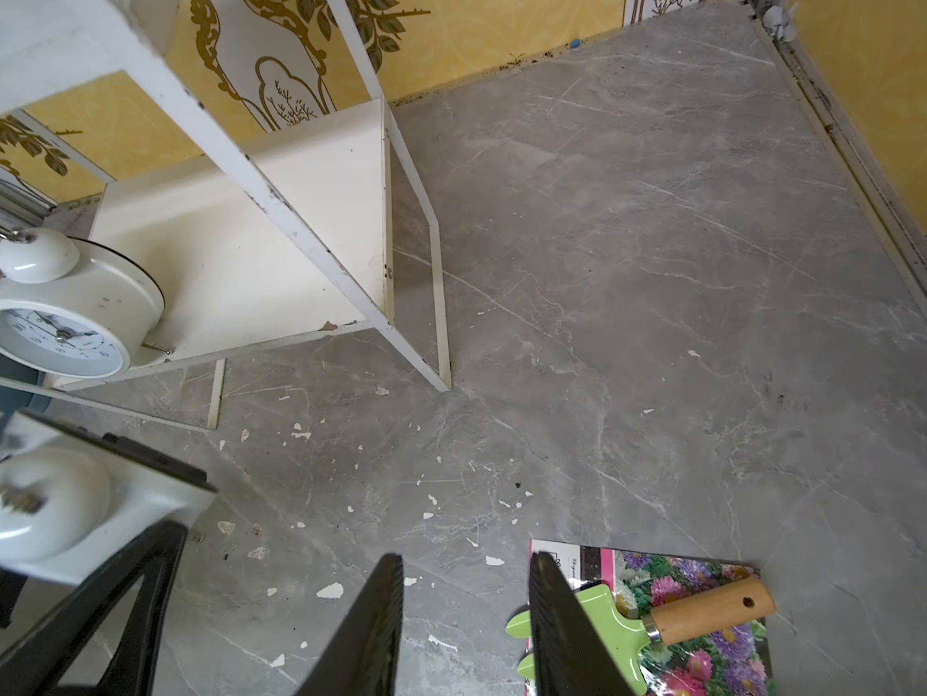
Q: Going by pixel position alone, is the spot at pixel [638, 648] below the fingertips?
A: Yes.
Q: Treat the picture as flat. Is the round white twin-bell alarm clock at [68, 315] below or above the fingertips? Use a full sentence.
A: In the picture, the round white twin-bell alarm clock at [68, 315] is above the fingertips.
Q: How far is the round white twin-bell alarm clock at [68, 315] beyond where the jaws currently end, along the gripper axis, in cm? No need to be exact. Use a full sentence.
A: Only counting the approach direction, the round white twin-bell alarm clock at [68, 315] is forward of the fingertip plane by 15 cm.
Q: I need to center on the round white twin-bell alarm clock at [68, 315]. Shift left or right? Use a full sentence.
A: For alignment with the round white twin-bell alarm clock at [68, 315], the direction of travel is left.
